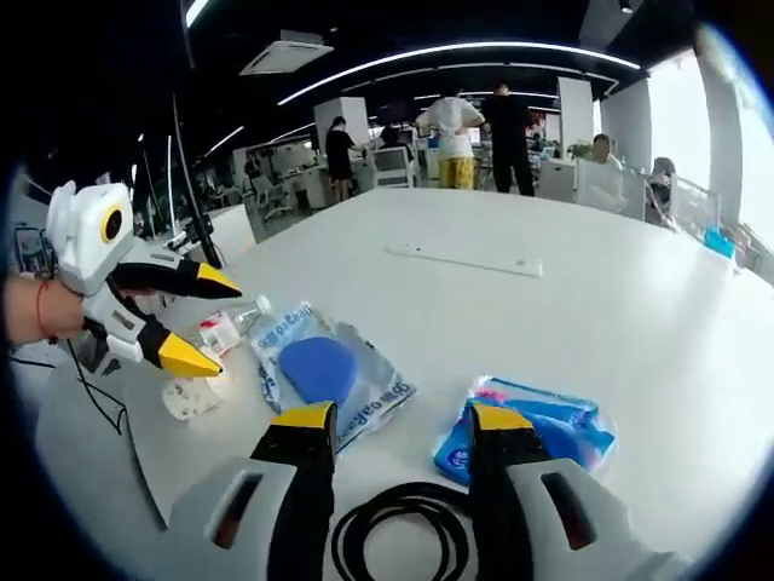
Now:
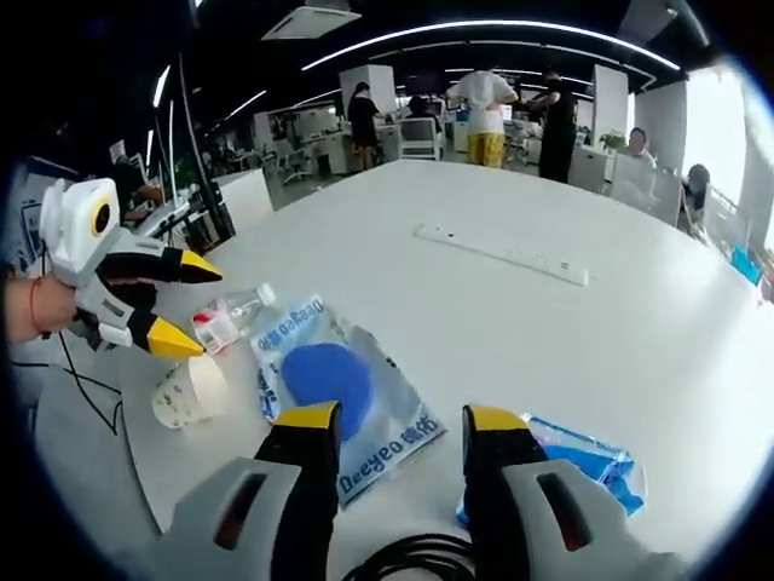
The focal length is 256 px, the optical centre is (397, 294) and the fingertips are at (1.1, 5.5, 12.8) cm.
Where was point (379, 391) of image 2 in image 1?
[361, 368]
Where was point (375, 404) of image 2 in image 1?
[358, 378]
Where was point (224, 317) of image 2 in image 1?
[227, 323]
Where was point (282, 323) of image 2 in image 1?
[278, 325]
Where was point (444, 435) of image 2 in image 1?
[415, 393]
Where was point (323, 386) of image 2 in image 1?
[315, 372]
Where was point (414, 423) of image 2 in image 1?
[390, 387]
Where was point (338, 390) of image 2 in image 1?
[327, 374]
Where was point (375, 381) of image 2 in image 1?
[358, 361]
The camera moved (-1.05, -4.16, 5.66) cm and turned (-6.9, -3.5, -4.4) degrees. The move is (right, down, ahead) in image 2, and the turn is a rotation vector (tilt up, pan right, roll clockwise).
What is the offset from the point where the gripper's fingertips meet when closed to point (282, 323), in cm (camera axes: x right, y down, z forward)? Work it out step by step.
Same point in image 1: (278, 325)
Lens distortion: small
With the camera's turn undone = (278, 325) rotated by (6.9, 3.5, 4.4) degrees = (296, 285)
Disparity in y = 285 - 323 = -38 px
Pixels from centre = 285 - 294 = -9 px
Depth = (focal length * move down - pixels from centre * move ahead) / disparity = (256 * (-4.16) - (-9) * 5.66) / (-38) = (-1064.96 - (-50.94)) / (-38) = -1014.02 / (-38) = 26.7 cm
Right of the camera ≈ -13.0 cm
Down from the camera ≈ 3.3 cm
Offset = (right, down, depth) - fingertips = (-13.0, 3.3, 26.7) - (1.1, 5.5, 12.8) = (-14.1, -2.2, 13.9) cm
Between the fingers? no
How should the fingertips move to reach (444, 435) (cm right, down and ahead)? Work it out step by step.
Same point in image 1: (415, 393)
Lens distortion: too large to triangulate
Depth ≈ 18.2 cm
Right of the camera ≈ 3.7 cm
Down from the camera ≈ 11.4 cm
Offset = (right, down, depth) - fingertips = (3.7, 11.4, 18.2) - (1.1, 5.5, 12.8) = (2.6, 5.9, 5.4) cm
Between the fingers? no
